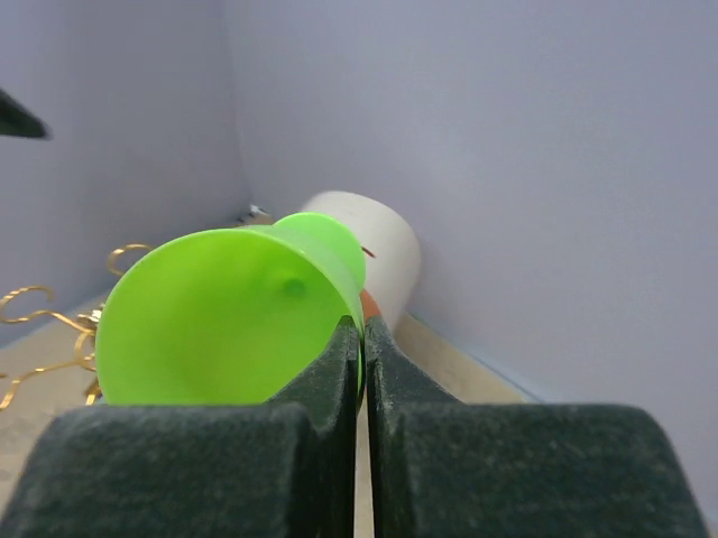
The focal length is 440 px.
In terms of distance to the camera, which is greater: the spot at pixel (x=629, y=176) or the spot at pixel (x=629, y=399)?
the spot at pixel (x=629, y=399)
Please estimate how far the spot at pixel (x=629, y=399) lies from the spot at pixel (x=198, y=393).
64.8 cm
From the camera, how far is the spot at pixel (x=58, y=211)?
74.9 cm
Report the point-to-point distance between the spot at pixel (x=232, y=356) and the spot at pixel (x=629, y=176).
48.2 cm
